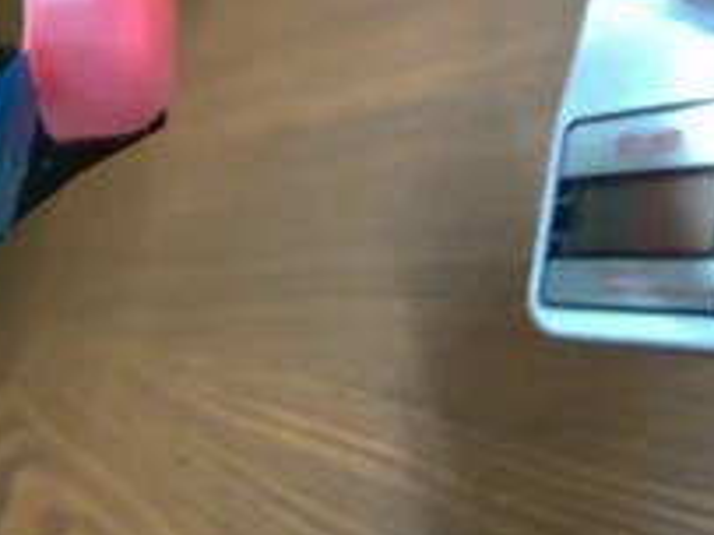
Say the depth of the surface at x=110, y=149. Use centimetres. 34.7cm
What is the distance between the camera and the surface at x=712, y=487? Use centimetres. 29.9cm
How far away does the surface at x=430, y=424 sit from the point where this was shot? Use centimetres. 39.8cm
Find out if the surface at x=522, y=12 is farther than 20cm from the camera yes
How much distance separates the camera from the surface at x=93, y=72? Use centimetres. 30.8cm
